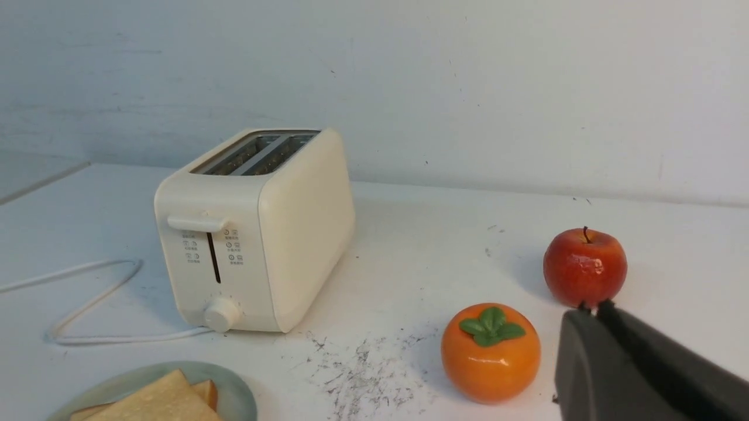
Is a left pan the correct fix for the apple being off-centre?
No.
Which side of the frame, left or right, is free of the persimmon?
Left.
